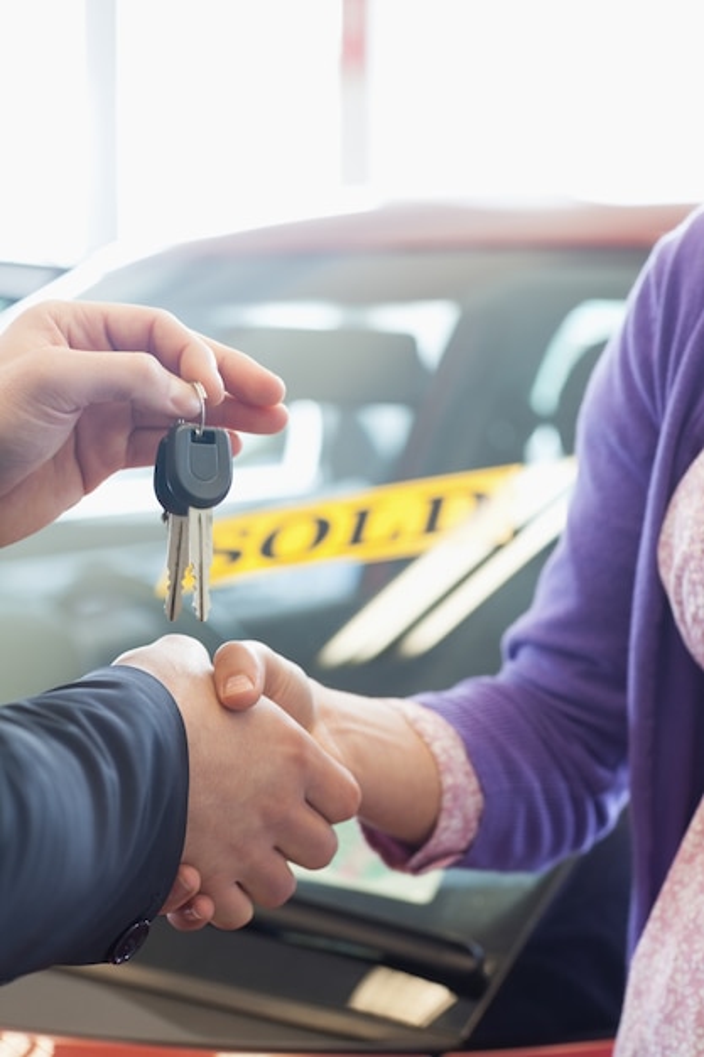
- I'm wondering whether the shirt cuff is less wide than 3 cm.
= no
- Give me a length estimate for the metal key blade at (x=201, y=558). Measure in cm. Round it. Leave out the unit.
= 4
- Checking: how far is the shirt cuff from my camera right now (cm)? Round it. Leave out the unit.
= 106
